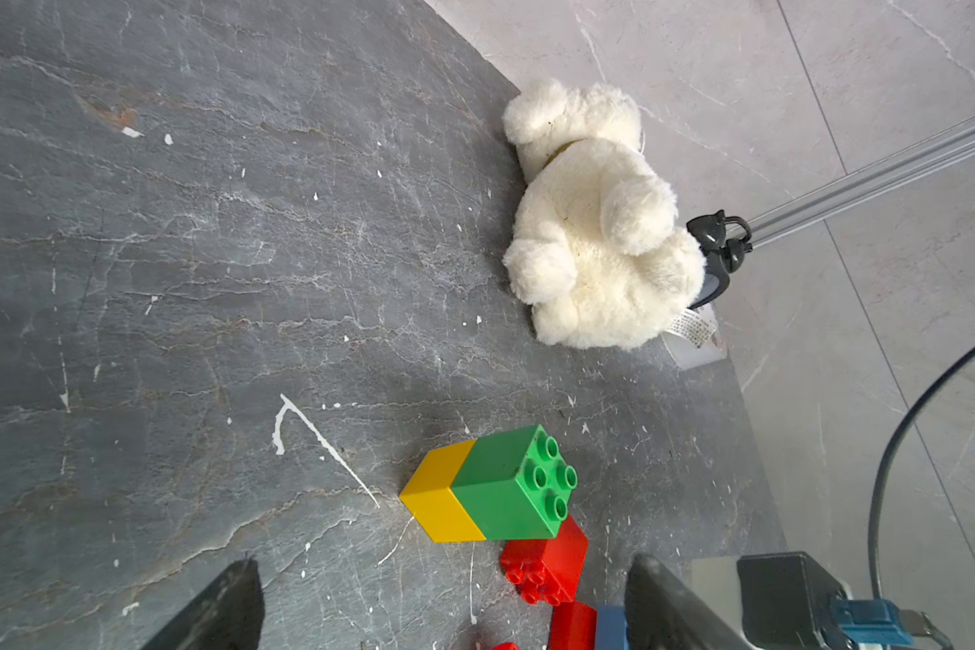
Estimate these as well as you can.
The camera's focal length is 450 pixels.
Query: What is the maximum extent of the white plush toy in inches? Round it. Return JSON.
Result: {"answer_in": 9}
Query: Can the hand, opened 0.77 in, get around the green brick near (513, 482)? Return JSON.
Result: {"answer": false}
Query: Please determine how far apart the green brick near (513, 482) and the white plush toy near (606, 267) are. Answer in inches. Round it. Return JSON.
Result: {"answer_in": 8}
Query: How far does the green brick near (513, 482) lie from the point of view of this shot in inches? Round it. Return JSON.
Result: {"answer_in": 7}
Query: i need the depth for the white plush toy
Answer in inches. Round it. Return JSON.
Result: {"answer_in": 13}
